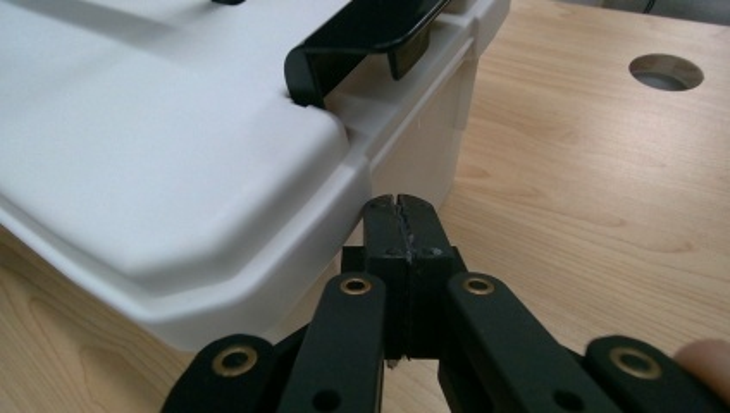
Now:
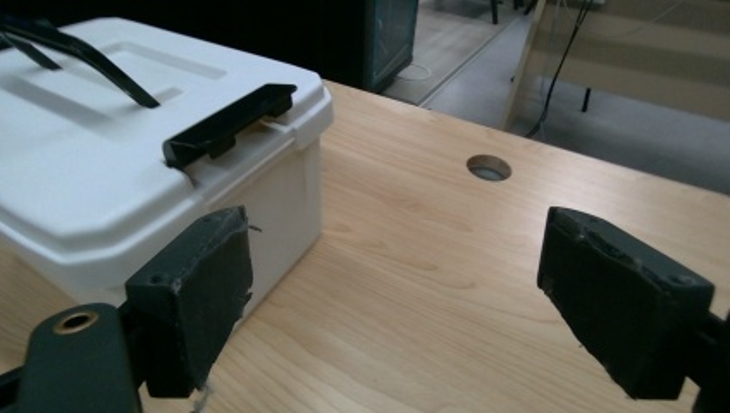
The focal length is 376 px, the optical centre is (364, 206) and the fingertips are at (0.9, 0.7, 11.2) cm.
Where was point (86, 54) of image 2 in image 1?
out of view
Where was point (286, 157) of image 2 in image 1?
[454, 73]
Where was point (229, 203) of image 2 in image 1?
[390, 163]
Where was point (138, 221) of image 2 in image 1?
[271, 222]
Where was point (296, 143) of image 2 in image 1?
[475, 47]
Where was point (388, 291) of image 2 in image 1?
[563, 260]
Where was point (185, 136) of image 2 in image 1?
[338, 35]
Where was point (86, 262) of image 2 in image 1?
[190, 314]
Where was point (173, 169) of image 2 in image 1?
[309, 109]
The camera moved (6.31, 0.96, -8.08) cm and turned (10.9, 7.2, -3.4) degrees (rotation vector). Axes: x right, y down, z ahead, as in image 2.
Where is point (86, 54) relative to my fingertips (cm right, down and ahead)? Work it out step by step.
In image 1: out of view, so can't triangulate
Depth by eye: about 18.0 cm
Right of the camera: about -13.5 cm
Down from the camera: about -7.3 cm
Offset = (right, down, depth) - fingertips = (-13.5, -7.3, 18.0) - (0.9, 0.7, 11.2) = (-14.4, -8.0, 6.8) cm
Between the fingers? no
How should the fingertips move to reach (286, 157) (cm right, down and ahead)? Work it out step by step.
In image 1: (454, 73)
Lens distortion: small
Corrected for the turn = (454, 73) rotated by (-10.9, -7.2, 3.4) degrees = (407, 155)
Parallax in x = 407 - 286 = 121 px
Pixels from centre = 407 - 364 = 43 px
Depth = (focal length * move right - pixels from centre * move ahead) / parallax = (376 * 6.31 - 43 * (-8.08)) / 121 = (2372.56 - (-347.44)) / 121 = 2720 / 121 = 22.5 cm
Right of the camera = (x - centre x) * depth / focal length = (286 - 364) * 22.5 / 376 = -4.7 cm
Down from the camera = (y - centre y) * depth / focal length = (157 - 206) * 22.5 / 376 = -2.9 cm
Offset = (right, down, depth) - fingertips = (-4.7, -2.9, 22.5) - (0.9, 0.7, 11.2) = (-5.6, -3.6, 11.3) cm
Between the fingers? no
